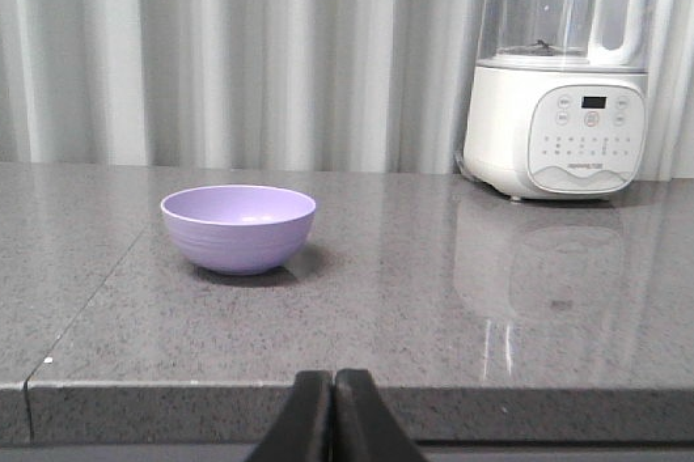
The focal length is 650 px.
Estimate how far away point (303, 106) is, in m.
0.984
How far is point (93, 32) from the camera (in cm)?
96.0
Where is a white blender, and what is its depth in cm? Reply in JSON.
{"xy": [559, 113], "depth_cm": 78.7}
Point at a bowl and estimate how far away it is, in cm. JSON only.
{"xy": [229, 229], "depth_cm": 50.9}
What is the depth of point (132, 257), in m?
0.601
